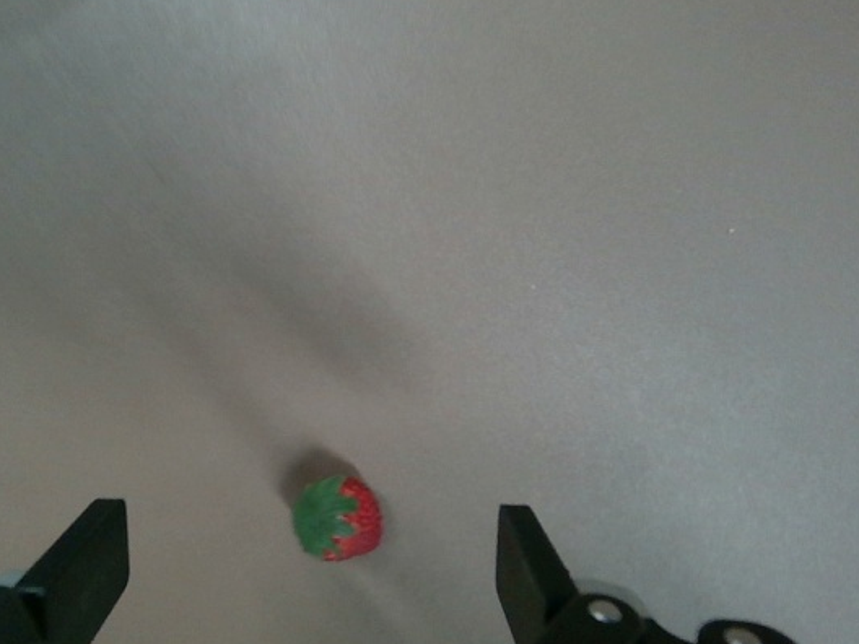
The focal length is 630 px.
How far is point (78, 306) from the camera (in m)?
0.25
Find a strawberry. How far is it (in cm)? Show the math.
Location: (335, 509)
Edge pixels: (297, 531), (377, 505)
Size in the image = √((377 − 297)² + (531 − 505)²) = 84 px
Physical size ≈ 3.2 cm
Depth = focal length × physical size ÷ size in the image = 630 × 3.2 ÷ 84 = 24.0 cm
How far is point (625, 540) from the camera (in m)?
0.24
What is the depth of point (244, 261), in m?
0.24
